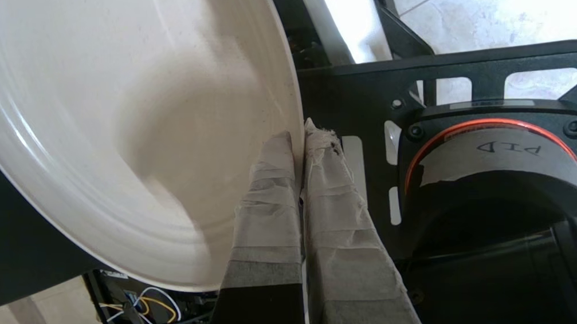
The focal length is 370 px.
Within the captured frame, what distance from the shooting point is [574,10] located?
608mm

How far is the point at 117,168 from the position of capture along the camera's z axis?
0.728 ft

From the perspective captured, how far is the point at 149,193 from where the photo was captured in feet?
0.727

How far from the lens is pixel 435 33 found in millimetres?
697

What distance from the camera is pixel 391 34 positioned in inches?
19.86

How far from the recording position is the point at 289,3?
1.664 ft

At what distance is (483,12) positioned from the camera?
0.652m

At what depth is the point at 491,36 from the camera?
0.664 meters

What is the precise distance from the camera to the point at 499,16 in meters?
0.646
